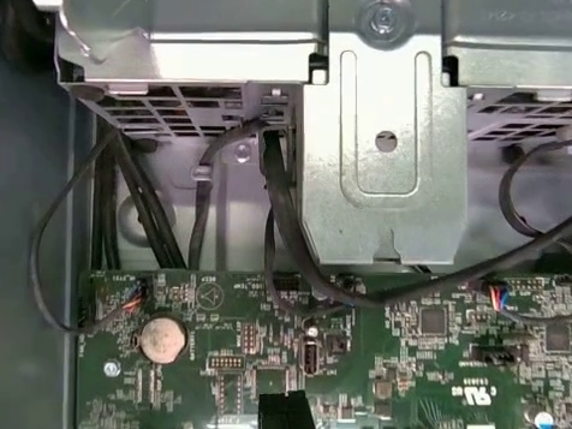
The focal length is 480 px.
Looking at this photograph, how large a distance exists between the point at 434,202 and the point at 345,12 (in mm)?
61

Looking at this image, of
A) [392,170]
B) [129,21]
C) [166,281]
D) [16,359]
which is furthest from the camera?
[166,281]

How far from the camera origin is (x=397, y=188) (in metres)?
0.14

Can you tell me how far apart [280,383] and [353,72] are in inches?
5.61

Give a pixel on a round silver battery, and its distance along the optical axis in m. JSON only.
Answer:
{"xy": [165, 338], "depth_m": 0.208}

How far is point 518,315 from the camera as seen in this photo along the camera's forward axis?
222 mm

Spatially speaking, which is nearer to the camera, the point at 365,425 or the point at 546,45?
the point at 546,45

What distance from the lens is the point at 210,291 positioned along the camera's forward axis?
0.22 m

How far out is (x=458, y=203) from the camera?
141 mm

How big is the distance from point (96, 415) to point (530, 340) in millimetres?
202

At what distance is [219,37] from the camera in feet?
0.46

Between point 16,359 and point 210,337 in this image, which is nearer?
point 16,359

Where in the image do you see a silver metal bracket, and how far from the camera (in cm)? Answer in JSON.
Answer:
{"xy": [387, 125], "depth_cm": 14.1}

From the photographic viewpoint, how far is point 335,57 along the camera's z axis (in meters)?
0.14

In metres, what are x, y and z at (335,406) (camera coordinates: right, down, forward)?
(0.023, 0.088, 0.218)

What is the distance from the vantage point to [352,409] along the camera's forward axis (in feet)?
0.72

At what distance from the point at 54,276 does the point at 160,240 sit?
0.05m

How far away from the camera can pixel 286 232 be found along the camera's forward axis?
0.485ft

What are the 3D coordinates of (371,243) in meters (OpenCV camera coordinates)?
(0.025, 0.008, 0.139)
